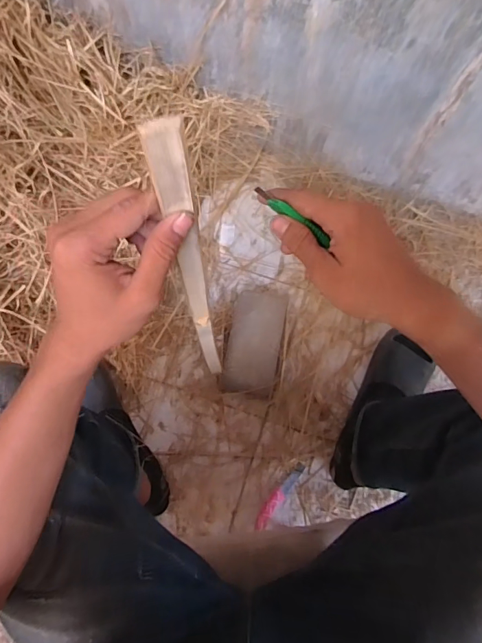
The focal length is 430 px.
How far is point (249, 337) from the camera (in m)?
0.84
